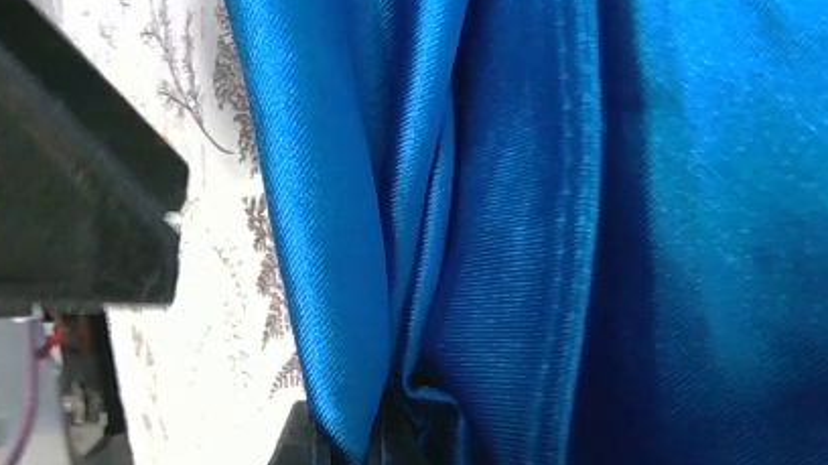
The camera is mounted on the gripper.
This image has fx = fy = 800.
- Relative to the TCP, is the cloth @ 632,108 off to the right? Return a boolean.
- true
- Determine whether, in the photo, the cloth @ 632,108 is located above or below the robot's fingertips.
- above
